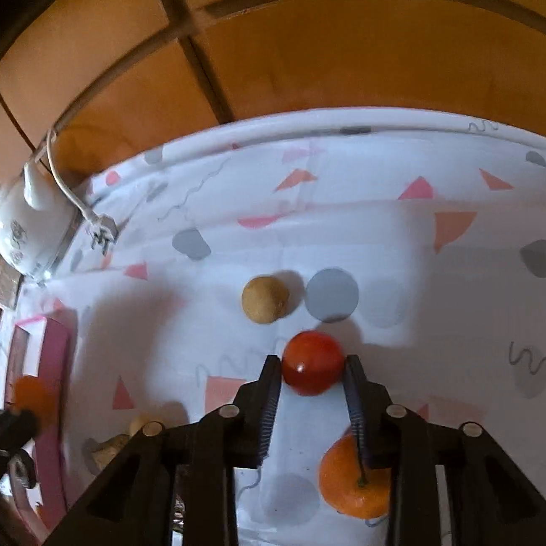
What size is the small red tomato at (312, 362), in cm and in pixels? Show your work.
Actual size ≈ 2.8 cm
Edge pixels: (282, 362), (344, 364)
Size in pixels = √((344 - 282)² + (364 - 362)²) = 62 px
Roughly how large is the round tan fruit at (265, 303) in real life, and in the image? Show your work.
Actual size ≈ 2.5 cm
Edge pixels: (265, 276), (265, 324)
Size in pixels = 324 - 276 = 48 px
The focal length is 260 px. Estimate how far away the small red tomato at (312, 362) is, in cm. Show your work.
Distance = focal length · actual size / size in pixels = 260 · 2.8 / 62 = 11.7 cm
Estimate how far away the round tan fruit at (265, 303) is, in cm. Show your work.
Distance = focal length · actual size / size in pixels = 260 · 2.5 / 48 = 13.5 cm
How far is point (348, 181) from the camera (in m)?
0.178
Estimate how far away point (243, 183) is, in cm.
19.6
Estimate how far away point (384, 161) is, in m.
0.180
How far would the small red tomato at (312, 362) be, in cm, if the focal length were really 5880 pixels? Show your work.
Distance = focal length · actual size / size in pixels = 5880 · 2.8 / 62 = 265.5 cm
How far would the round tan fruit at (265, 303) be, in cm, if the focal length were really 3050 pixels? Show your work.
Distance = focal length · actual size / size in pixels = 3050 · 2.5 / 48 = 158.9 cm
